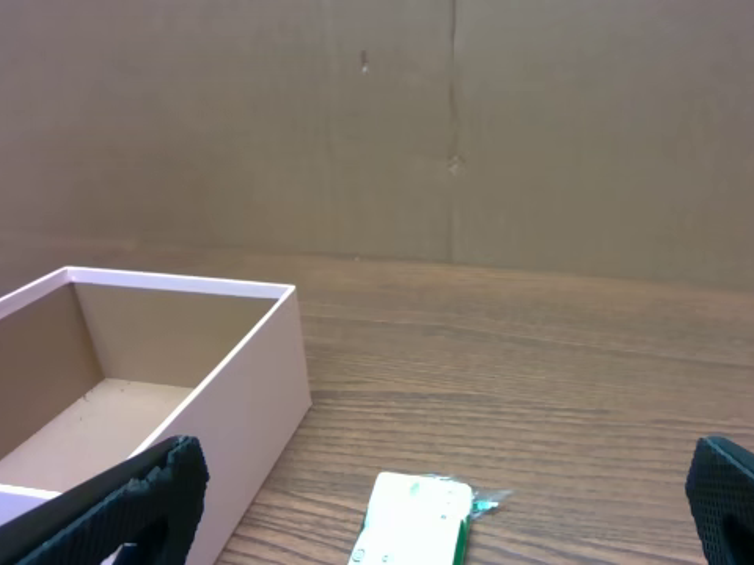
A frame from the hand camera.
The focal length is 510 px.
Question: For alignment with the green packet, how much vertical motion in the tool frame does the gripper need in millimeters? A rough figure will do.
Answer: 160 millimetres down

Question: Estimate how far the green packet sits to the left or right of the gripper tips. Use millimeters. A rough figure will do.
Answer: 9 millimetres left

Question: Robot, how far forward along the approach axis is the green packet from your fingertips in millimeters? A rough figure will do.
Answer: 132 millimetres

